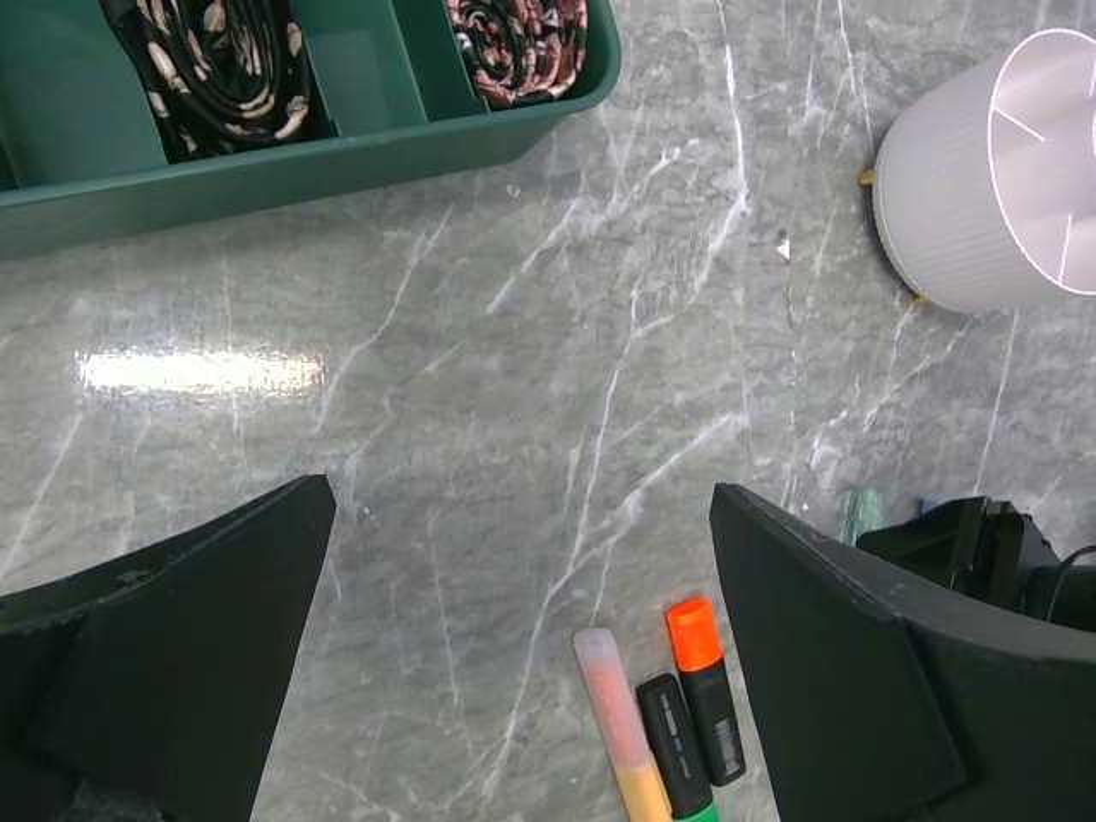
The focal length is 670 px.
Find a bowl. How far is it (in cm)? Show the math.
Position in the image: (959, 206)
Endpoints: (983, 62), (983, 310)
Size in the image = 310 - 62 = 248 px
True size: about 14.2 cm
Distance = focal length * true size / size in the image = 670 * 14.2 / 248 = 38.4 cm
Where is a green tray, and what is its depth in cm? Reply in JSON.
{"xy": [343, 163], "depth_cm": 25.9}
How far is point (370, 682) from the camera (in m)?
0.32
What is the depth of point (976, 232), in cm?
36.7
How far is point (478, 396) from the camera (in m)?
0.34
